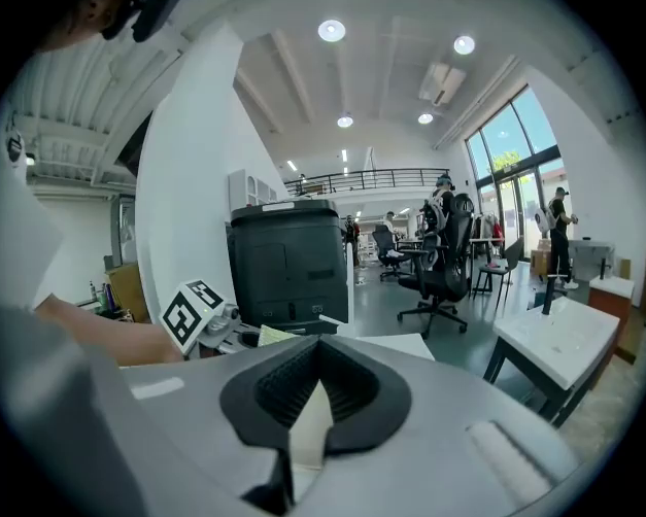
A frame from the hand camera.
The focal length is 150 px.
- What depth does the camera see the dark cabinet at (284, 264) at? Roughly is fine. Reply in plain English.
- It's roughly 0.6 m from the lens.
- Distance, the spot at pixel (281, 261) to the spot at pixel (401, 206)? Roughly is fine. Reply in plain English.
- The distance is about 5.9 m.
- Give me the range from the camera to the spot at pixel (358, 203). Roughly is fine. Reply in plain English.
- Its depth is about 5.3 m.
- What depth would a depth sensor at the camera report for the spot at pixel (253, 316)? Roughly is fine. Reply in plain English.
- Maybe 0.6 m.
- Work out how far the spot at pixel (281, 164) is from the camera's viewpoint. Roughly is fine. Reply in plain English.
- Depth: 5.4 m.
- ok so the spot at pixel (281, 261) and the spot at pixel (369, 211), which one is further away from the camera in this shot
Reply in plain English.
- The spot at pixel (369, 211).
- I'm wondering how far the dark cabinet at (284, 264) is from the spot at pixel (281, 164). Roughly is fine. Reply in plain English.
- approx 6.2 m
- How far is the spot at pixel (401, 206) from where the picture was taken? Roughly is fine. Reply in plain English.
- Its depth is about 5.3 m.
